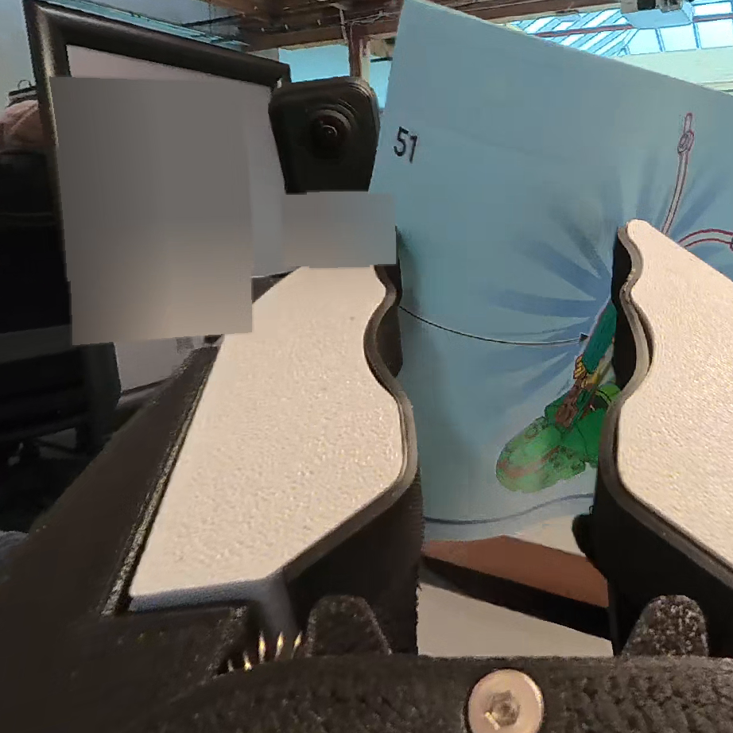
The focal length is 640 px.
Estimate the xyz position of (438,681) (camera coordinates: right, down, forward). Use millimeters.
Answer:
(7, 24, 55)

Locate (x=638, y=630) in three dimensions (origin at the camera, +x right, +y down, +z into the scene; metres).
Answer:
(0.025, 0.024, 0.059)

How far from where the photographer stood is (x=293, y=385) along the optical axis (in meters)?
0.09

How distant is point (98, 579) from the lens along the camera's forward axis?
0.240ft

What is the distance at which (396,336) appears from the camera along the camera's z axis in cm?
10.4

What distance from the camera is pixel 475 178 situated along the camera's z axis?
11.7 cm

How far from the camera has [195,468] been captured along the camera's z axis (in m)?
0.08

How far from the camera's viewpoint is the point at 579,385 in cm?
13.5

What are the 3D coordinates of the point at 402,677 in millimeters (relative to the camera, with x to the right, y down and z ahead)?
(4, 24, 56)

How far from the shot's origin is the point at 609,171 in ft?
0.39

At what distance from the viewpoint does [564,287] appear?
0.13 m

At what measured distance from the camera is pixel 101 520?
0.08 metres
